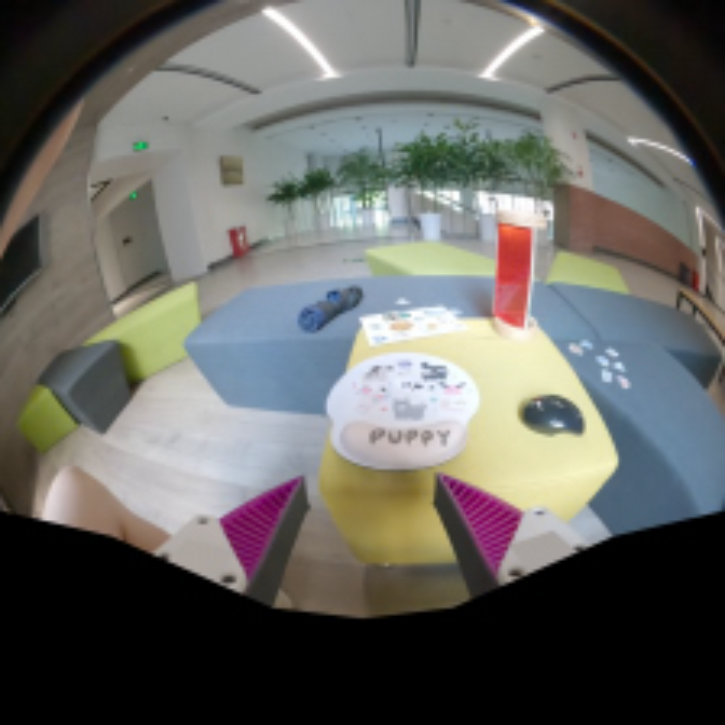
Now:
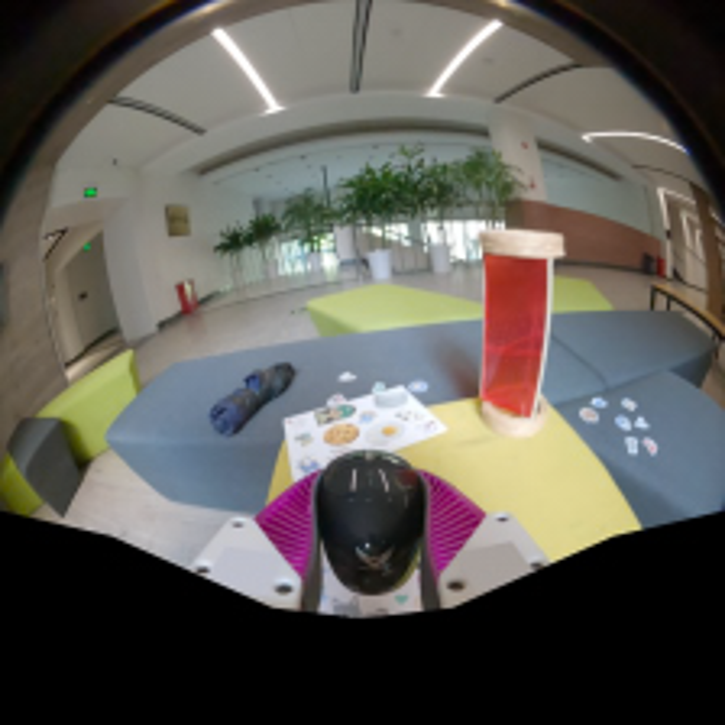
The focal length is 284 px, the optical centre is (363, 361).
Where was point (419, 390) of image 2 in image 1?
[455, 313]
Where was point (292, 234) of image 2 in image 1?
[346, 190]
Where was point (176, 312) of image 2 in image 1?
[227, 255]
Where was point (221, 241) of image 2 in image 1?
[275, 191]
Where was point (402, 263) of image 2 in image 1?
[452, 227]
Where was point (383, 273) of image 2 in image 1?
[433, 234]
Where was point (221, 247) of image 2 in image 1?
[274, 197]
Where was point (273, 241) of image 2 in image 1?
[326, 194]
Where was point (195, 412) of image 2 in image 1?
[279, 319]
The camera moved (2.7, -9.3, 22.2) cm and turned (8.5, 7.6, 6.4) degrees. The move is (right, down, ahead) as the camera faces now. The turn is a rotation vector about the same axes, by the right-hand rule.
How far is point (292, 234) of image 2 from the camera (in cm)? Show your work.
Same point in image 1: (346, 190)
Lens distortion: too large to triangulate
Estimated depth ~ 554.7 cm
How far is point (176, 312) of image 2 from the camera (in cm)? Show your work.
Same point in image 1: (227, 255)
Lens distortion: too large to triangulate
Estimated depth ~ 420.1 cm
